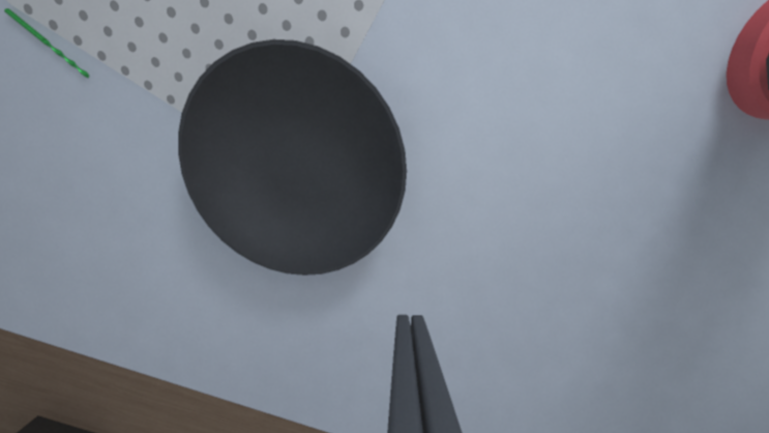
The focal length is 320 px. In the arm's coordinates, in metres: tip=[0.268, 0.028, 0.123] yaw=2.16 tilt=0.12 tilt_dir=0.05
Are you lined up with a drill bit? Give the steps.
Drill bit: at (43, 40)
Where the gripper would land: (411, 218)
Gap right in the image ≈ -0.297 m
Gap up in the image ≈ 0.140 m
Image right, in the arm's axes = (cos(yaw), sin(yaw)) = (cos(2.16), sin(2.16)) = (-0.556, 0.831)
Image up, in the arm's axes = (-sin(yaw), cos(yaw)) = (-0.831, -0.556)
Move = gap right × image right + gap up × image up = -0.297 × (-0.556, 0.831) + 0.140 × (-0.831, -0.556) = (0.049, -0.325) m
New position = tip + move = (0.268, 0.028) + (0.049, -0.325) = (0.317, -0.297) m
Length of the move = √(0.049² + (-0.325)²) = 0.329 m
Lined up (within 0.02 m)? 0.329 ≥ 0.02, so no
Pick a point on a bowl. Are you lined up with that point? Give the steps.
Bowl: at (292, 156)
Where the gripper would land: (411, 218)
Gap right in the image ≈ -0.103 m
Gap up in the image ≈ 0.053 m
Image right, in the arm's axes = (cos(yaw), sin(yaw)) = (cos(2.16), sin(2.16)) = (-0.556, 0.831)
Image up, in the arm's axes = (-sin(yaw), cos(yaw)) = (-0.831, -0.556)
Move = gap right × image right + gap up × image up = -0.103 × (-0.556, 0.831) + 0.053 × (-0.831, -0.556) = (0.013, -0.115) m
New position = tip + move = (0.268, 0.028) + (0.013, -0.115) = (0.281, -0.087) m
Length of the move = √(0.013² + (-0.115)²) = 0.116 m
Lined up (within 0.02 m)? 0.116 ≥ 0.02, so no
